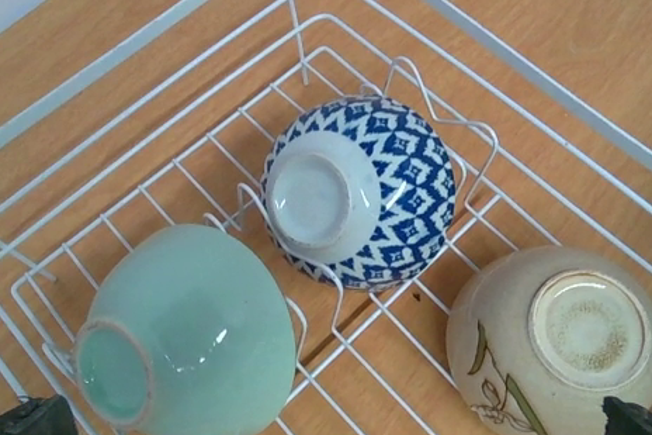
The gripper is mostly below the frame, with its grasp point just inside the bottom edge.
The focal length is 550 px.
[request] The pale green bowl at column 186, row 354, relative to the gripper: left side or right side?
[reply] left
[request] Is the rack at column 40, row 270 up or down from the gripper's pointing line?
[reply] down
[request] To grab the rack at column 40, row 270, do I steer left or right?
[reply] left
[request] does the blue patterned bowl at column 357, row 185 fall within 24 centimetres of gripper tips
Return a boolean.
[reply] True
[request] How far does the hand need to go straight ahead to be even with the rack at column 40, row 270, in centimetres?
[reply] 25.0
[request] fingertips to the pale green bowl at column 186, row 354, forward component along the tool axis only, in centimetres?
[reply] 12.9
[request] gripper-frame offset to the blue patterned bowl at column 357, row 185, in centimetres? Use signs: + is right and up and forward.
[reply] 1.1, -2.2, 18.3
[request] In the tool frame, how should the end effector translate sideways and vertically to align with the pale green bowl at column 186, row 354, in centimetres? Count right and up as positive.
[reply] -6.7, -8.4
